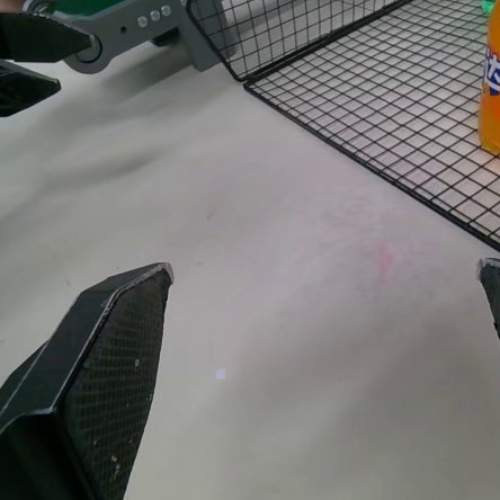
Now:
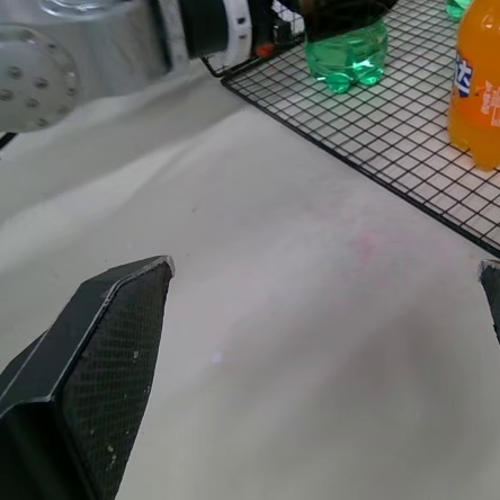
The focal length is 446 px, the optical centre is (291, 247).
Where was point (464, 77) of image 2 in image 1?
[495, 73]
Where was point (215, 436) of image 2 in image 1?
[212, 460]
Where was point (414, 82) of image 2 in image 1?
[444, 82]
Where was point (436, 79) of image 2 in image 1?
[468, 78]
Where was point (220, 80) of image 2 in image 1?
[242, 84]
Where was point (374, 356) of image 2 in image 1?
[387, 379]
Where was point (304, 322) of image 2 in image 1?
[314, 338]
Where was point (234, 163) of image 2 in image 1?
[251, 169]
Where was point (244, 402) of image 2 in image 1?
[245, 424]
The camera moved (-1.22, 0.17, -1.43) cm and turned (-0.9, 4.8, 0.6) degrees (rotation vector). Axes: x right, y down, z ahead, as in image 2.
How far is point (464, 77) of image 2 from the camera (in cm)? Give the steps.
In image 1: (495, 73)
Lens distortion: small
With the camera's turn undone = (495, 73) rotated by (0.9, -4.8, -0.6) degrees = (451, 69)
Parallax in x = 451 - 464 = -13 px
Pixels from centre = 451 - 291 = 160 px
Depth = (focal length * move right - pixels from centre * move ahead) / parallax = (446 * (-1.22) - 160 * (-1.43)) / (-13) = (-544.12 - (-228.8)) / (-13) = -315.32 / (-13) = 24.3 cm
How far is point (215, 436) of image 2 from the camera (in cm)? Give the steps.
In image 1: (212, 460)
Lens distortion: small
With the camera's turn undone = (212, 460) rotated by (0.9, -4.8, -0.6) degrees = (176, 456)
Parallax in x = 176 - 215 = -39 px
Pixels from centre = 176 - 291 = -115 px
Depth = (focal length * move right - pixels from centre * move ahead) / parallax = (446 * (-1.22) - (-115) * (-1.43)) / (-39) = (-544.12 - 164.45) / (-39) = -708.57 / (-39) = 18.2 cm
